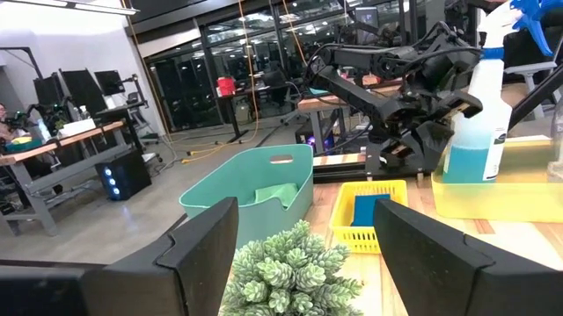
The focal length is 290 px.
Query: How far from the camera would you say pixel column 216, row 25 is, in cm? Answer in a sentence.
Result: The depth is 495 cm.
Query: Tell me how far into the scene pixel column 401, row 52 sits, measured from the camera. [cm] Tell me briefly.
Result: Approximately 55 cm.
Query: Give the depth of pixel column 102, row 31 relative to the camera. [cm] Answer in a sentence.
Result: The depth is 466 cm.
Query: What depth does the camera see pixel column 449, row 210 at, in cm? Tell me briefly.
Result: About 47 cm from the camera.
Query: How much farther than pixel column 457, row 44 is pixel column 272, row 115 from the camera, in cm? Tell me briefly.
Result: Estimated 443 cm.
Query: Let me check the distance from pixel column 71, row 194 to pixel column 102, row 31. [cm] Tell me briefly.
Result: Best guess: 287 cm.
